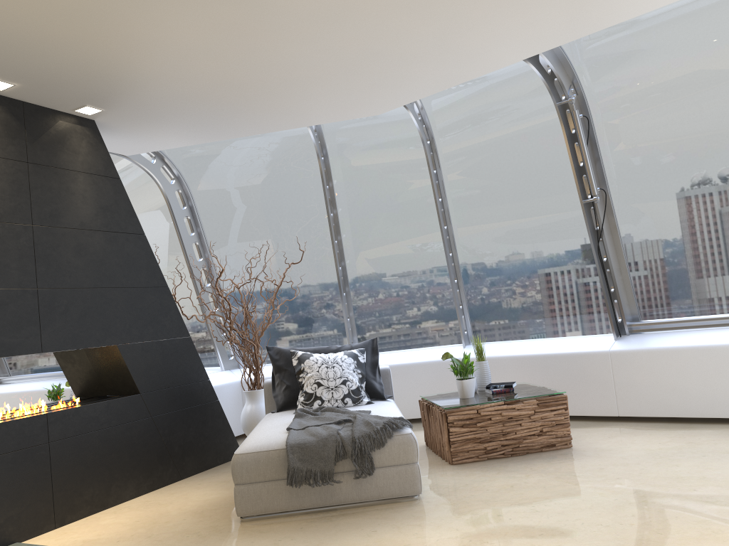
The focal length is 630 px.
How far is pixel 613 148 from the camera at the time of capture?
5519 millimetres

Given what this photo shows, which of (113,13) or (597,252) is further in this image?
(597,252)

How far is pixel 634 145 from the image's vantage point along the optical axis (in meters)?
5.40

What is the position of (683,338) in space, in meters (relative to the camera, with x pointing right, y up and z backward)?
(2.68, -0.55, -5.29)

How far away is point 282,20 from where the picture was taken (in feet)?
11.9

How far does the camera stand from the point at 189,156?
6722 millimetres

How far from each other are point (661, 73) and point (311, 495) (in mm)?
4217

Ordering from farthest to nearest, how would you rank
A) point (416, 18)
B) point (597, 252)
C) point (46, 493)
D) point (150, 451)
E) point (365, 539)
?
point (597, 252) → point (150, 451) → point (46, 493) → point (416, 18) → point (365, 539)

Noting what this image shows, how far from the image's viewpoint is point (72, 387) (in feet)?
15.8

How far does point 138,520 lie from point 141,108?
293cm

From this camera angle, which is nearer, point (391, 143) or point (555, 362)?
point (555, 362)

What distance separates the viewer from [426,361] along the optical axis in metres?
6.59

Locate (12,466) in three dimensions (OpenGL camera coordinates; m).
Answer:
(-2.20, -1.21, -3.95)

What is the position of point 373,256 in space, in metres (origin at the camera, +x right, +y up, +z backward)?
(0.10, 0.18, -6.93)

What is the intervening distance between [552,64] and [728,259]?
2.18 m

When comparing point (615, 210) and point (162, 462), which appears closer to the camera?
point (162, 462)

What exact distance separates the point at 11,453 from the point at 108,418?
75 centimetres

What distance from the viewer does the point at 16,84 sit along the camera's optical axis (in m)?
4.08

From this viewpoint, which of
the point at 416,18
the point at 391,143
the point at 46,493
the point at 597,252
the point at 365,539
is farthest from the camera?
the point at 391,143

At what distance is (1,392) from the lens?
4.33 meters

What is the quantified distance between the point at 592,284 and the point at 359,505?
10.9 ft

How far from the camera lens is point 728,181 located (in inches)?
200

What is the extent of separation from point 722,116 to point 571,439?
9.18 ft
